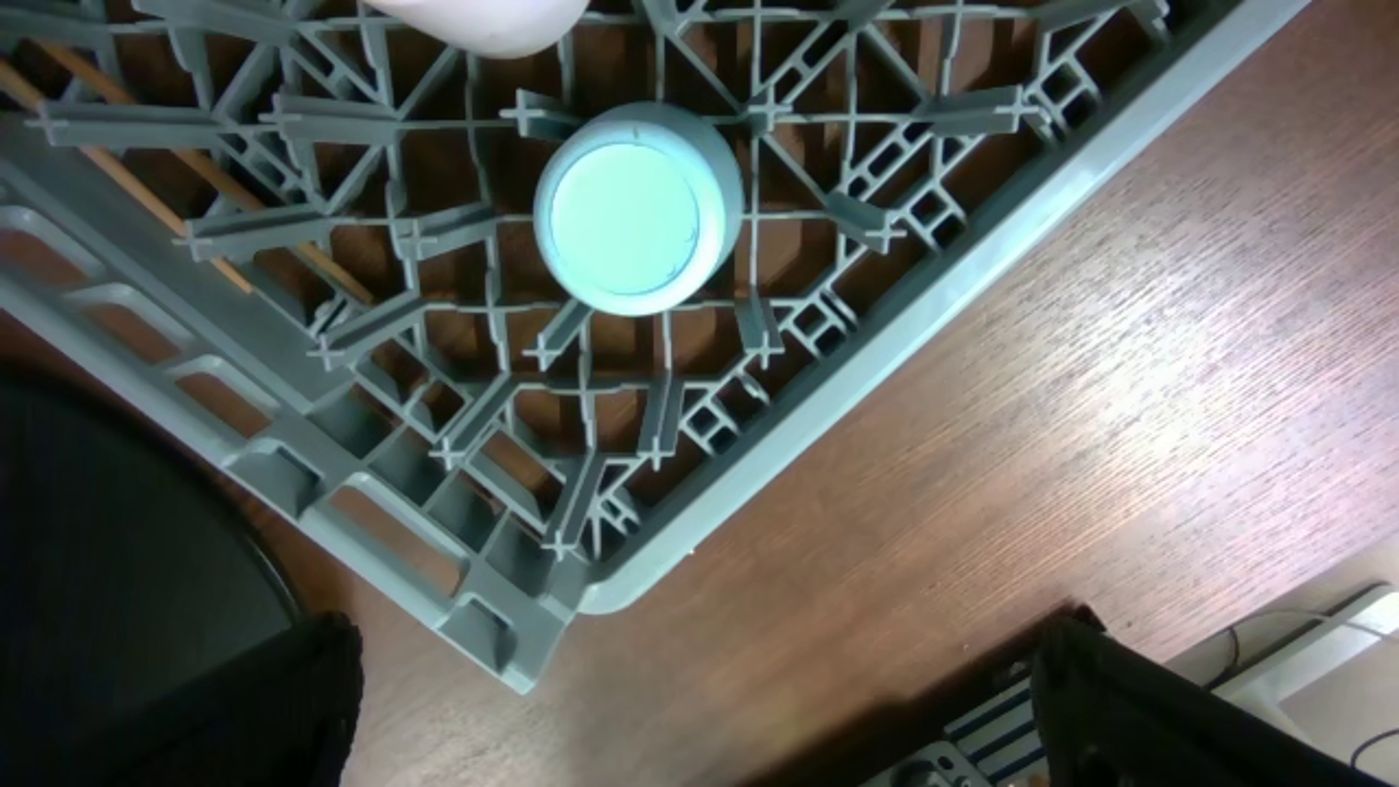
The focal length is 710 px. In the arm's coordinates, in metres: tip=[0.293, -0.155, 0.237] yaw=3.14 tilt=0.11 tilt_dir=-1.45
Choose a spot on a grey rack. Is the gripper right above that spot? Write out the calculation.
Grey rack: pixel (556, 558)
Spot straight below the gripper: (703, 306)
Offset right in the picture ≈ -0.071 m
Offset up in the picture ≈ -0.121 m
Picture right, in the arm's axes = (cos(yaw), sin(yaw)) = (cos(3.14), sin(3.14)) = (-1.000, 0.002)
Picture up, in the arm's axes = (-sin(yaw), cos(yaw)) = (-0.002, -1.000)
Move = offset right × picture right + offset up × picture up = -0.071 × (-1.000, 0.002) + (-0.121) × (-0.002, -1.000) = (0.071, 0.121) m
New position = tip + move = (0.293, -0.155) + (0.071, 0.121) = (0.364, -0.034) m
Distance to move = √(0.071² + 0.121²) = 0.140 m
Lined up (within 0.02 m)? 0.140 ≥ 0.02, so no
